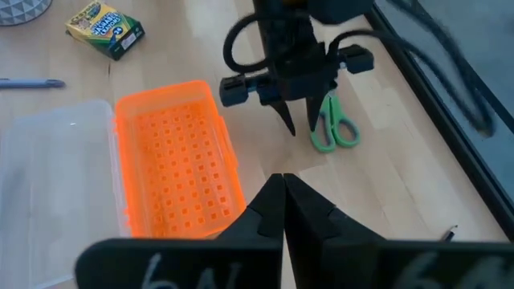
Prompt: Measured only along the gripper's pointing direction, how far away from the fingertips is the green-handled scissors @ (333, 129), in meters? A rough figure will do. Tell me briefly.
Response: The green-handled scissors @ (333, 129) is 0.29 meters ahead.

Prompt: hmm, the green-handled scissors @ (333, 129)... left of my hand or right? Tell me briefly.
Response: Looks like right.

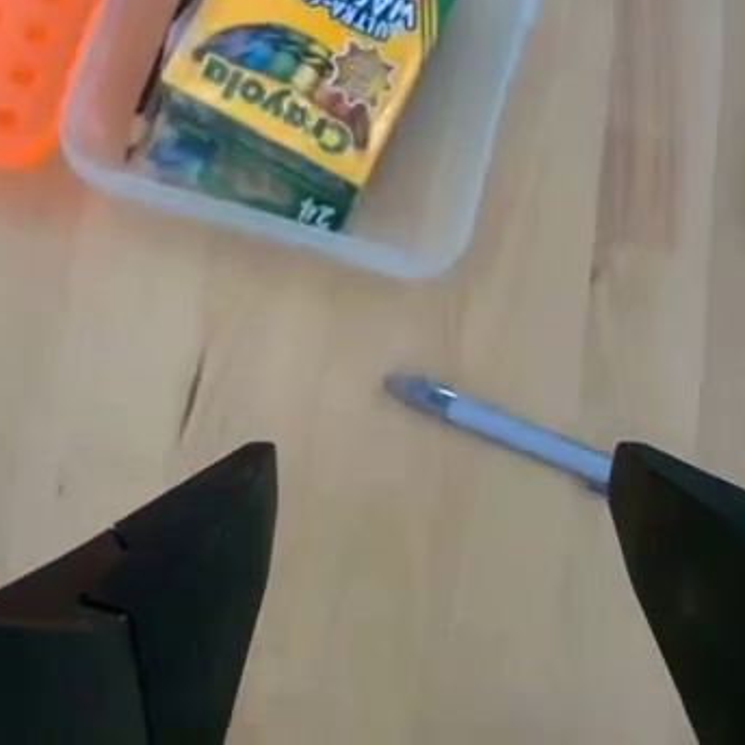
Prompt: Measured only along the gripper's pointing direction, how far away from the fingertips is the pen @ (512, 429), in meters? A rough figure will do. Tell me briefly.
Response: The pen @ (512, 429) is 0.12 meters ahead.

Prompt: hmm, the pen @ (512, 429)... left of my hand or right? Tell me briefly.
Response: Looks like right.

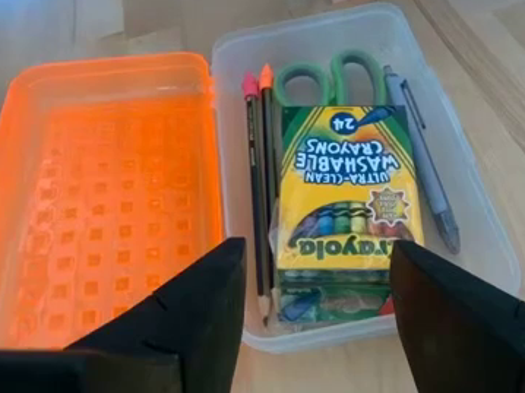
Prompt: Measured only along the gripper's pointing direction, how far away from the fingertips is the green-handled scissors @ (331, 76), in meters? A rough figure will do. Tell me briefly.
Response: The green-handled scissors @ (331, 76) is 0.24 meters ahead.

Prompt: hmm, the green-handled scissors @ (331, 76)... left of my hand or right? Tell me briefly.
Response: Looks like right.

